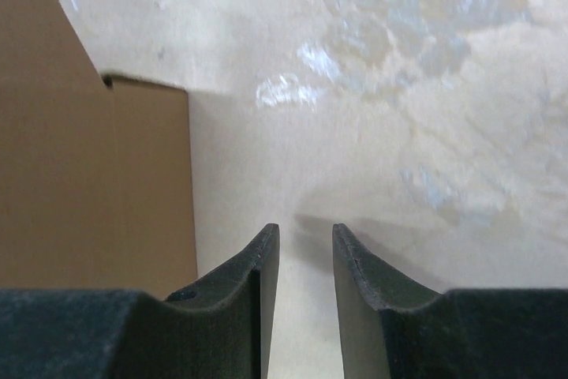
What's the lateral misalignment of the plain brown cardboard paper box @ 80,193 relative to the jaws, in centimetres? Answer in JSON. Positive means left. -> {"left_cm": 6.6}
